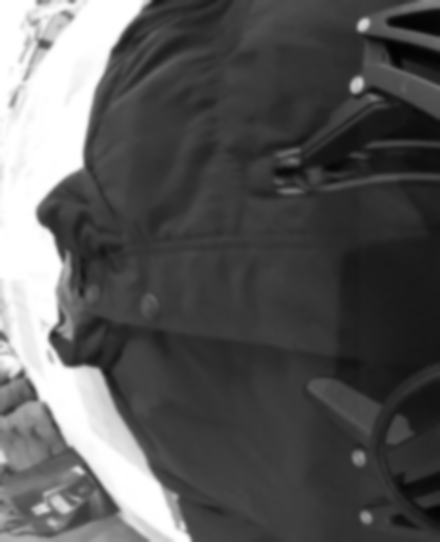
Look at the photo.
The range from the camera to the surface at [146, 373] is 151 millimetres.
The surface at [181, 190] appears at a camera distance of 121 millimetres.
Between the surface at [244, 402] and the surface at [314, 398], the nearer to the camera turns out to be the surface at [314, 398].
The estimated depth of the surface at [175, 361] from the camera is 140 millimetres.
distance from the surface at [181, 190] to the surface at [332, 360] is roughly 132 millimetres
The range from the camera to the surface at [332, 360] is 98 millimetres.
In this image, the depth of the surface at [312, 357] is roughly 103 millimetres.
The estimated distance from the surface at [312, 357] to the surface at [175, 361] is 93 millimetres.
